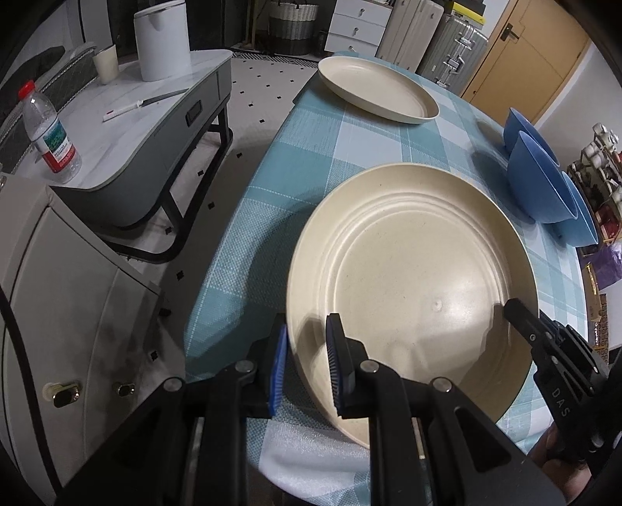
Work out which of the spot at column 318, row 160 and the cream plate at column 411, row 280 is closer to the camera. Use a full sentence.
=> Measured from the camera, the closer of the spot at column 318, row 160 and the cream plate at column 411, row 280 is the cream plate at column 411, row 280.
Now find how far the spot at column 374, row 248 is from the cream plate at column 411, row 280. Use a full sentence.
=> The actual distance between the cream plate at column 411, row 280 and the spot at column 374, row 248 is close to 3.5cm.
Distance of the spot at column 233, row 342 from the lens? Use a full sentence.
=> From the lens, the spot at column 233, row 342 is about 13.4cm away.
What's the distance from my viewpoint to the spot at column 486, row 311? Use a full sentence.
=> The spot at column 486, row 311 is at a depth of 14.6cm.
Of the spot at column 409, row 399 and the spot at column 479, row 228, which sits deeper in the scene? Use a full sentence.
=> Between the spot at column 409, row 399 and the spot at column 479, row 228, the more distant from the lens is the spot at column 479, row 228.
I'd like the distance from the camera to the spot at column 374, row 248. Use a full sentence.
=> The distance from the camera to the spot at column 374, row 248 is 15.5cm.
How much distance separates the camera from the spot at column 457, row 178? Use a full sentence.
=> The distance from the camera to the spot at column 457, row 178 is 15.4cm.
